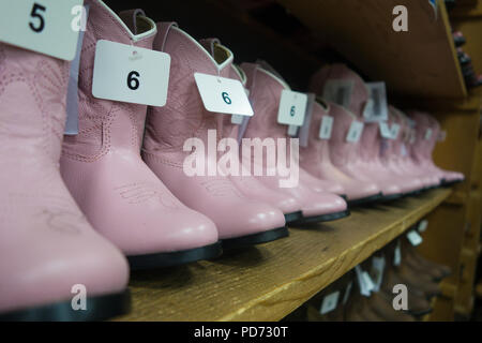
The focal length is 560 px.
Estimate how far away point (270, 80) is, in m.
0.591
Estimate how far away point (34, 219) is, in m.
0.317
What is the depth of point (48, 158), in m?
0.356
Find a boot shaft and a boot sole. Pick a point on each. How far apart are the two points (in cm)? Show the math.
Boot shaft: at (184, 94), depth ≈ 45.5 cm
Boot sole: at (175, 257), depth ≈ 36.3 cm
Offset across the image ≈ 11.8 cm
Depth offset = 45.5 - 36.3 = 9.2 cm
Total distance = √(offset across the image² + depth offset²) = √(11.8² + 9.2²) = 15.0 cm
